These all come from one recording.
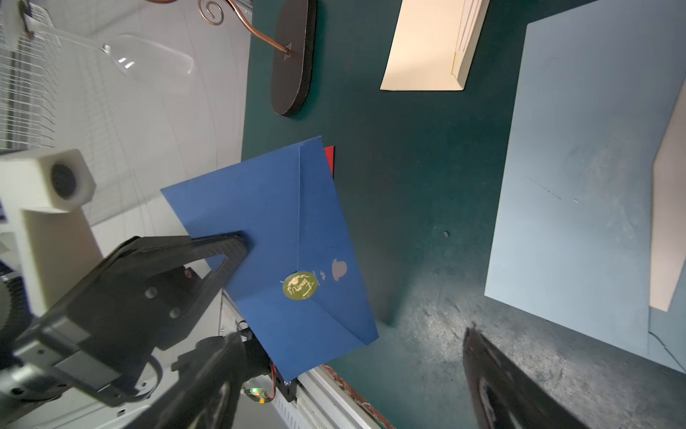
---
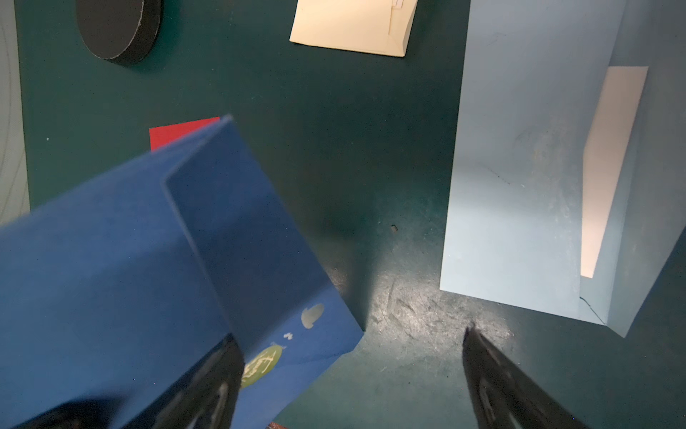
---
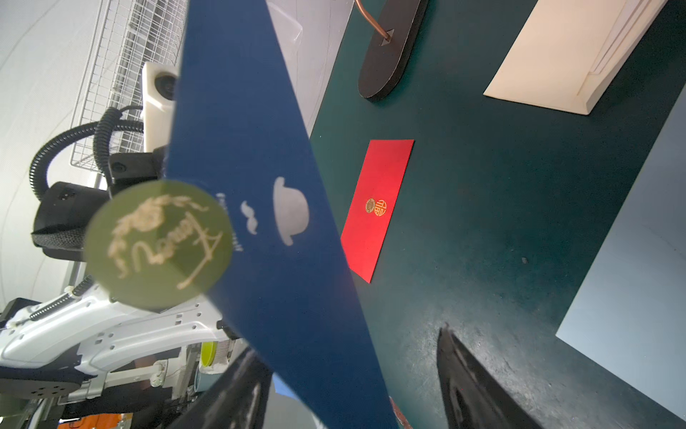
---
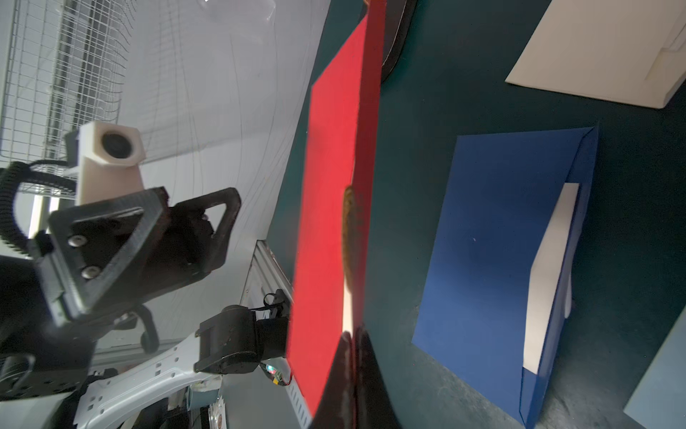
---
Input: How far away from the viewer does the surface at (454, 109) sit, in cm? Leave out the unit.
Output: 27.3
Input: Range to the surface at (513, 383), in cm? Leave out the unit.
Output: 19.1
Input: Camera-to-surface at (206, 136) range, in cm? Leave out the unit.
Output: 53.2
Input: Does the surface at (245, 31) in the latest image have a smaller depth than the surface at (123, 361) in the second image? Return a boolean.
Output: False
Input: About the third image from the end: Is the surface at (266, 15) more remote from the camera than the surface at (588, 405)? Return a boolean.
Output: True
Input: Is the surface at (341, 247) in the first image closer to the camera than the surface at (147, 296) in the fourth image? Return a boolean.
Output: False
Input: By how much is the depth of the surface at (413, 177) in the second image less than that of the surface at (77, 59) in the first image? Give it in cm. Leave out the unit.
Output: 32.0
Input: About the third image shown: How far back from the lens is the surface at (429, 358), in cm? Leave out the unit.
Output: 27.3
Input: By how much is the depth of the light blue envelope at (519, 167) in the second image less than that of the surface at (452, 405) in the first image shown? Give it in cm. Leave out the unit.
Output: 5.1
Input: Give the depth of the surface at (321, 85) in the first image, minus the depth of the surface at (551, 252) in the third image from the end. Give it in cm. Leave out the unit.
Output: 23.2
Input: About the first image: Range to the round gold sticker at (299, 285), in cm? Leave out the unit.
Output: 22.9
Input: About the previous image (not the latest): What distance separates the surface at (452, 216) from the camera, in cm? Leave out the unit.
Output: 29.2
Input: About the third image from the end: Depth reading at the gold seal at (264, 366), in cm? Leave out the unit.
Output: 12.1
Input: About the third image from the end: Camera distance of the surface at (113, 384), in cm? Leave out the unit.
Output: 7.4
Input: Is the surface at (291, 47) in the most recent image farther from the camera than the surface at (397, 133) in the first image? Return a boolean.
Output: True
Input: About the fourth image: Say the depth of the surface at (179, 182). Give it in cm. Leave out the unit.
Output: 53.9
